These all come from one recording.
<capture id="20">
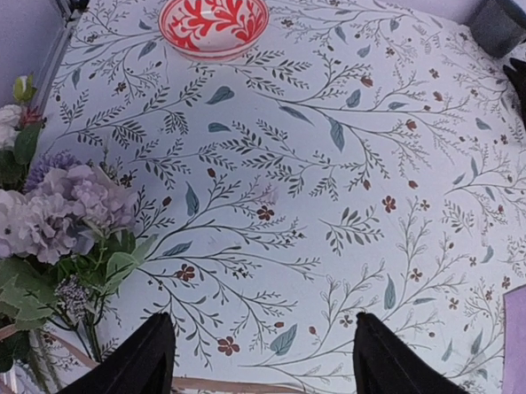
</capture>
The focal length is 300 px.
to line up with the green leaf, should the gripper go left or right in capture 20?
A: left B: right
A
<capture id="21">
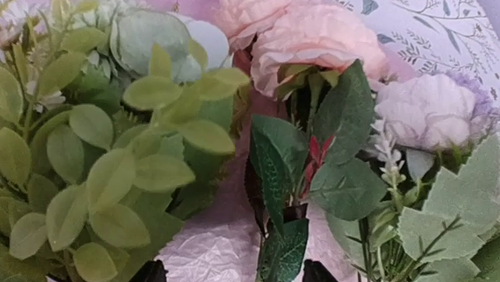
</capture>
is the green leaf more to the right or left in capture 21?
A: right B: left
B
